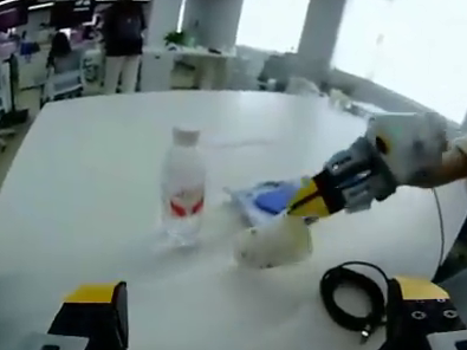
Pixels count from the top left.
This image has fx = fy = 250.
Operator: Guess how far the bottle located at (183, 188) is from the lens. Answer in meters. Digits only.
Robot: 0.298
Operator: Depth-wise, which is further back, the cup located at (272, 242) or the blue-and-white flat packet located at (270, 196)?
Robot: blue-and-white flat packet
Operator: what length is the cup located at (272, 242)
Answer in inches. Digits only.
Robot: 3.9
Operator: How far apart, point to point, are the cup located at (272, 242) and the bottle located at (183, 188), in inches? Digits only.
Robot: 4.9
